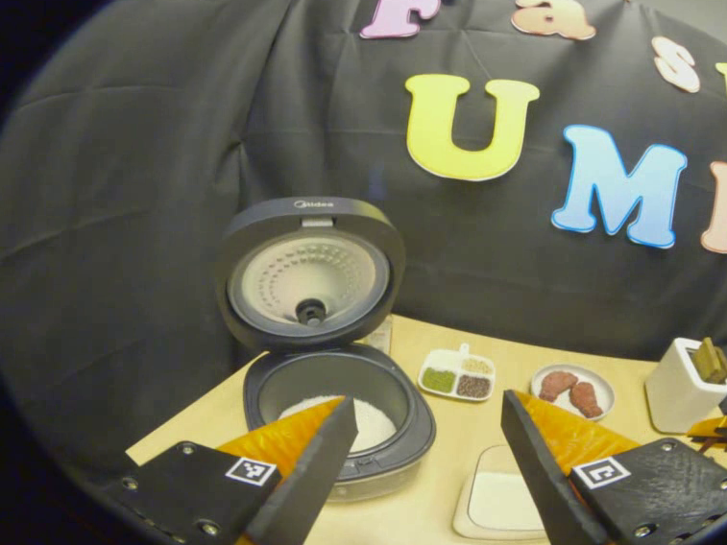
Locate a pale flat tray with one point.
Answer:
(502, 503)

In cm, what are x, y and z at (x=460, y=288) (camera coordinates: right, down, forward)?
(27.0, 5.2, 82.9)

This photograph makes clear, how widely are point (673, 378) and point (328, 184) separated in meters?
1.09

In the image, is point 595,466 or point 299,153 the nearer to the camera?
point 595,466

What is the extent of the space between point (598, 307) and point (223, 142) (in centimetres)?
128.3

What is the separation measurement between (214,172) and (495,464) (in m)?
1.11

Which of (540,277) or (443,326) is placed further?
(443,326)

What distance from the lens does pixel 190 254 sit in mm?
881

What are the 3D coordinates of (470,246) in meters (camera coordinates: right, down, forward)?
(0.282, -0.080, 0.778)

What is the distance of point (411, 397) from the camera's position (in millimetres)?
400

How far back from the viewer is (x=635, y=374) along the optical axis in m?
0.56

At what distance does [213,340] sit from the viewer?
1012 millimetres

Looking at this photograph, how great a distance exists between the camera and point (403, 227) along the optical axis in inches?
33.01

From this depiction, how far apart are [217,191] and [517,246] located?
0.93 m

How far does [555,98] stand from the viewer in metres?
0.55

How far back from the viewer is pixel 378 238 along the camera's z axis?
37.5 cm

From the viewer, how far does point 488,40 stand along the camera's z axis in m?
0.56

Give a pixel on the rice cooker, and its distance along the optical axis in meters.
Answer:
(396, 391), 0.441 meters

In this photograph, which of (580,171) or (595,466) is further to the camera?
(580,171)
